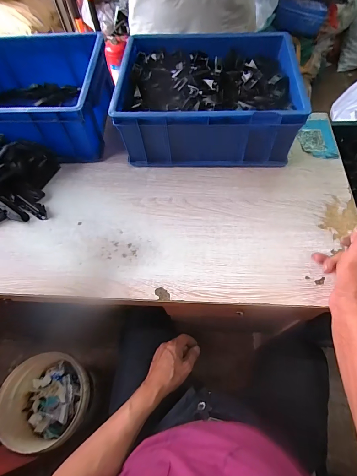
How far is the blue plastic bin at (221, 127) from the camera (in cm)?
55.9
